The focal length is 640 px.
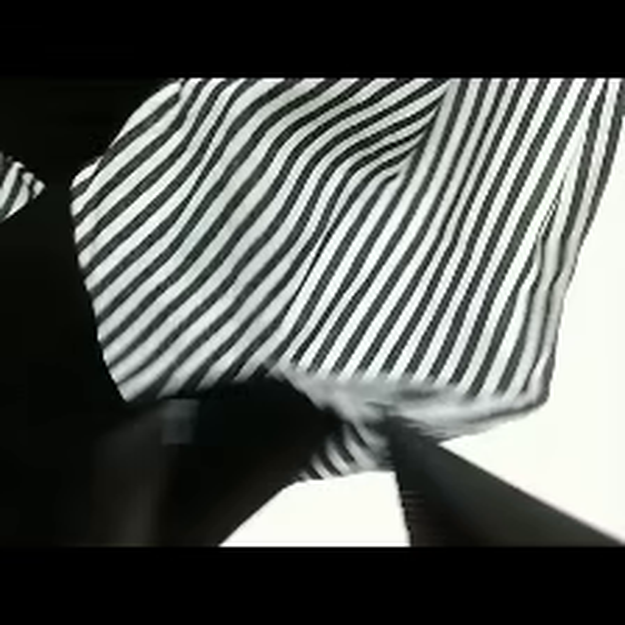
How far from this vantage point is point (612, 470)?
1.042ft

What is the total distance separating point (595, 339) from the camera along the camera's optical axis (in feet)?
1.040

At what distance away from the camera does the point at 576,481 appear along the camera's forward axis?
320mm

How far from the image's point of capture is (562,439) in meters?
0.320

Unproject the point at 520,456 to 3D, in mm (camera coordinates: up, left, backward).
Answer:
(-55, -126, -323)

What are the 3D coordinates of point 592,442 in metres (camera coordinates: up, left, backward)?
(-0.048, -0.160, -0.319)

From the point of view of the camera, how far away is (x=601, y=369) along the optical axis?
12.49 inches

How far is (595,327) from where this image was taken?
317mm

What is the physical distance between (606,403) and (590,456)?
0.028 m

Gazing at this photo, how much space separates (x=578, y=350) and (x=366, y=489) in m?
0.128

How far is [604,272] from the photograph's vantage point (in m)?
0.315

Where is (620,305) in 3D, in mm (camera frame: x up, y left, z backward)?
(20, -172, -315)

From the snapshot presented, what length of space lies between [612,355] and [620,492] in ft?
0.222

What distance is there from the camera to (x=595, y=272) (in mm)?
315

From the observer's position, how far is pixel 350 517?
0.339m
